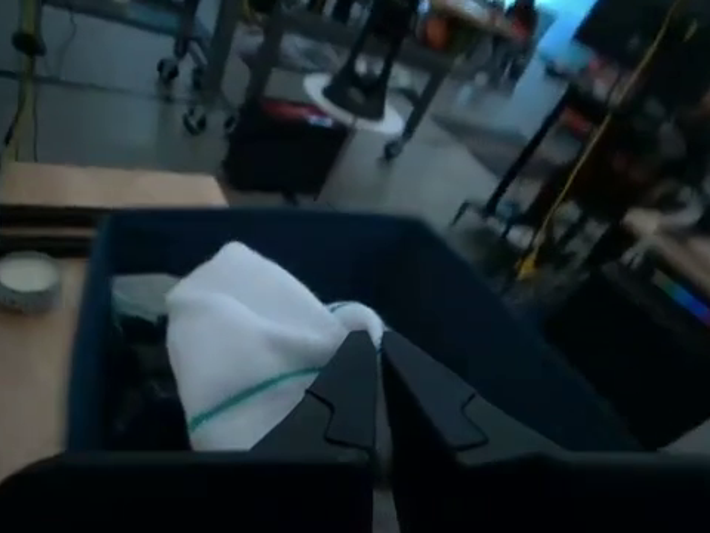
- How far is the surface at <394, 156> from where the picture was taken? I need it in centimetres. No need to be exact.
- 305 centimeters
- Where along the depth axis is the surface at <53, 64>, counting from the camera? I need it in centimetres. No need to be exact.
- 216 centimeters
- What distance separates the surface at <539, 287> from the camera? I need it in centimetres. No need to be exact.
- 247 centimeters
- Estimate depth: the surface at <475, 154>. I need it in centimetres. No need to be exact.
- 374 centimeters
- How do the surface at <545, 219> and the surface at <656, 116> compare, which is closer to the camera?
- the surface at <656, 116>
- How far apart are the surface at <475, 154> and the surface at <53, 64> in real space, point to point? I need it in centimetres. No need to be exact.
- 281 centimeters
